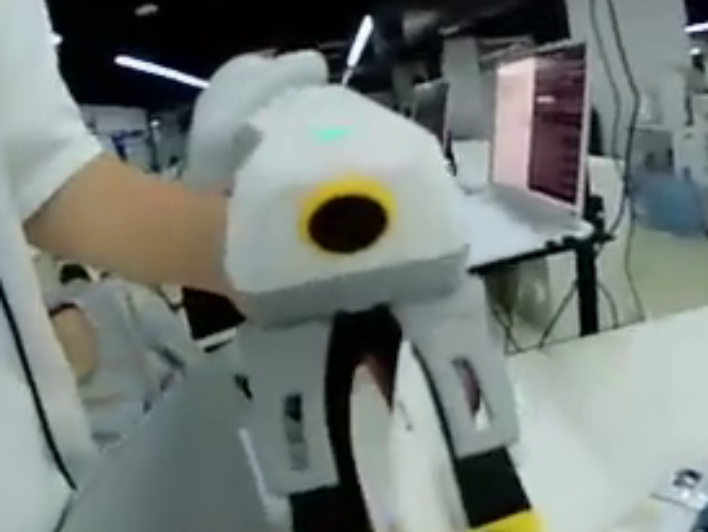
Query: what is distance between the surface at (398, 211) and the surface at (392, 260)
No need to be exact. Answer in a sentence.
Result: It's about 0.02 meters.
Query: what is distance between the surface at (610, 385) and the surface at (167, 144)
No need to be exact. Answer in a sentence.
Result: It's about 5.62 meters.
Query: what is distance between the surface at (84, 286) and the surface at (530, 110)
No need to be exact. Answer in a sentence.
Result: It's about 0.73 meters.
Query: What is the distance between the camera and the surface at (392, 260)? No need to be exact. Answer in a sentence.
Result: The surface at (392, 260) sits about 0.16 meters away.
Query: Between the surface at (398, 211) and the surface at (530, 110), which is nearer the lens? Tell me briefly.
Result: the surface at (398, 211)
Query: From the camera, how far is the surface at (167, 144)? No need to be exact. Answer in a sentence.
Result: It's about 5.46 meters away.
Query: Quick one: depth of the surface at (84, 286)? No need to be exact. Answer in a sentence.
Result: The surface at (84, 286) sits about 0.78 meters away.
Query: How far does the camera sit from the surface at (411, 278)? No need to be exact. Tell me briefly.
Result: Close to 0.17 meters.
